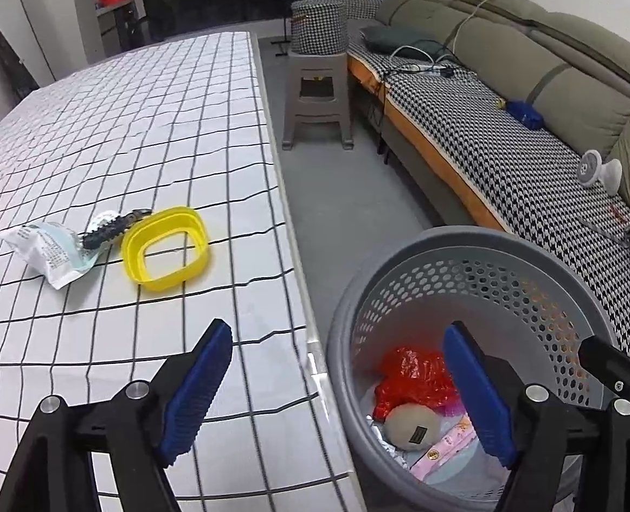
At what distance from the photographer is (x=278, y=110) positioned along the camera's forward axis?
1.922 m

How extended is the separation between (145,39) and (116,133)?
3.213m

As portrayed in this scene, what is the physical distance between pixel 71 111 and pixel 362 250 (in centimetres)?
103.1

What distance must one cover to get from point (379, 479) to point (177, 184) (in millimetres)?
313

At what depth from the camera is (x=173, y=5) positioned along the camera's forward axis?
2.542 metres

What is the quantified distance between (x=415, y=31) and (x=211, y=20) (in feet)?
8.115

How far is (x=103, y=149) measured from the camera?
37.9 centimetres

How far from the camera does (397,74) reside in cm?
124.2

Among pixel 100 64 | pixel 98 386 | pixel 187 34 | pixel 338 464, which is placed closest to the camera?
pixel 338 464

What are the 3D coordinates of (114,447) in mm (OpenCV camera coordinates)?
(-44, 41, 53)

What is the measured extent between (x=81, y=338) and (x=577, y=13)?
2.134 metres

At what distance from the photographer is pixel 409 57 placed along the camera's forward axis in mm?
1366

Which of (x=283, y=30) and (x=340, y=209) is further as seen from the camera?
(x=283, y=30)

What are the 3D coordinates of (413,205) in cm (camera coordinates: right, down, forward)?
(42.5, -21.7, 138.0)

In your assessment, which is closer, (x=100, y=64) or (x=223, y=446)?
(x=223, y=446)

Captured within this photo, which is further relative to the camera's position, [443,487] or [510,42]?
[510,42]

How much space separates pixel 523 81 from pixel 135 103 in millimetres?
1415

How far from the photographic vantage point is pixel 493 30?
3.966 feet

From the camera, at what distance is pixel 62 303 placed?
0.223m

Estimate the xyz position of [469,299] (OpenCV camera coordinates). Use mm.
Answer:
(178, 52, 354)

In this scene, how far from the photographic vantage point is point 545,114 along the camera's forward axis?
1002 mm

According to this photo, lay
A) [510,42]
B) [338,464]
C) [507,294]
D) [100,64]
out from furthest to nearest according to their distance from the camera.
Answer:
[510,42] > [100,64] > [507,294] > [338,464]

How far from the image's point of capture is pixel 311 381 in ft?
0.580
